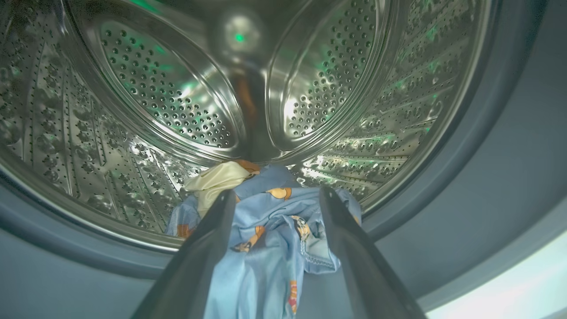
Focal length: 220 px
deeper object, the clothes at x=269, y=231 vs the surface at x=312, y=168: surface at x=312, y=168
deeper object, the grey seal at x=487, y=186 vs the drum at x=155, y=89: drum
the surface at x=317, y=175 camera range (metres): 0.399
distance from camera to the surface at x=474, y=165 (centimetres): 11.5
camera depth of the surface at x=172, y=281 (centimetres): 6.2
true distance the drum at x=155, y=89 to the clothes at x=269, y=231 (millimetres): 355
